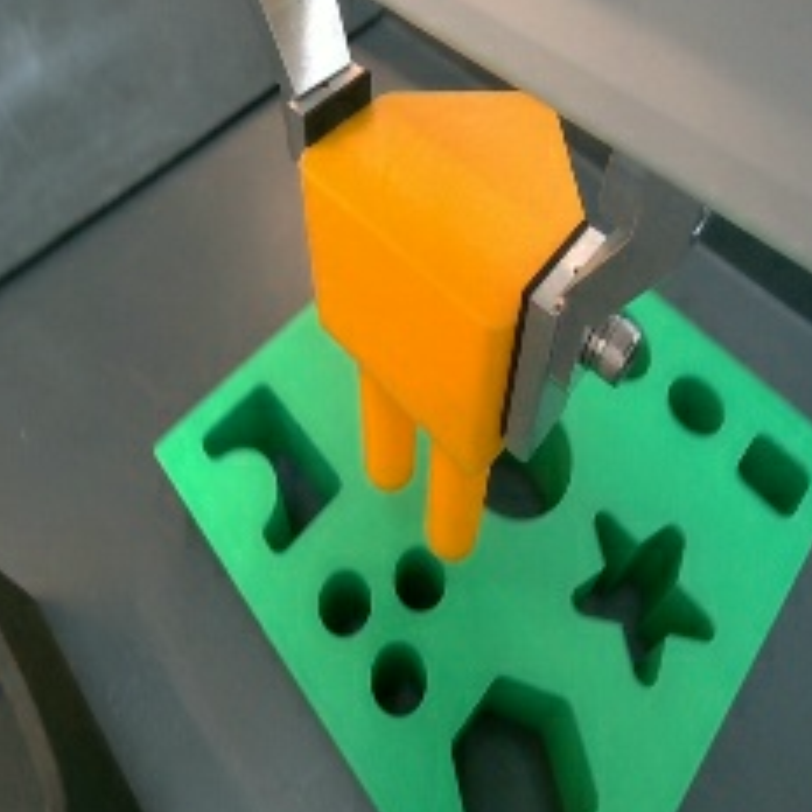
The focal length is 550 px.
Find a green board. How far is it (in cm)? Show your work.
Location: (600, 631)
Edge pixels: (311, 698), (777, 400)
Span in the image = √((777 - 311)² + (698 - 400)²) = 553 px
True span ≈ 23.9 cm
Distance from the camera = focal length × true span / span in the image = 550 × 23.9 / 553 = 23.8 cm
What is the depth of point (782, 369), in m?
0.331
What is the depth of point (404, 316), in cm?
12.7
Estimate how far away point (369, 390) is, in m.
0.178
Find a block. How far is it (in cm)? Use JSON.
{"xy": [432, 215], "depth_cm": 11.9}
